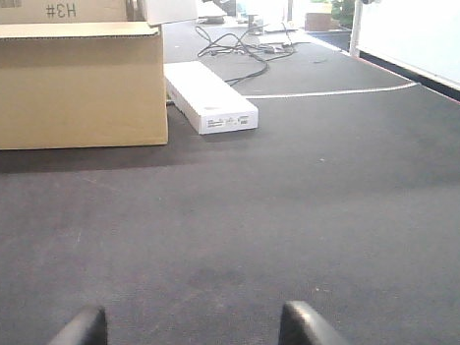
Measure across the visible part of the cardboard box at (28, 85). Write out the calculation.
True span ≈ 24.3 cm
Opposite edges: (27, 24), (31, 147)
Span in the image = √((31 − 27)² + (147 − 24)²) = 123 px
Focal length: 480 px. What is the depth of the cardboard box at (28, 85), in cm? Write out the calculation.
Distance from the camera = focal length × true span / span in the image = 480 × 24.3 / 123 = 94.8 cm
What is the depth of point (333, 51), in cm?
187.7
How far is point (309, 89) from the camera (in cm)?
139.2
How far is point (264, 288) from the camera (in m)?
0.580
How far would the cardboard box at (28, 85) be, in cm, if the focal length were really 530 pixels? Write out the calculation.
Distance from the camera = focal length × true span / span in the image = 530 × 24.3 / 123 = 104.7 cm
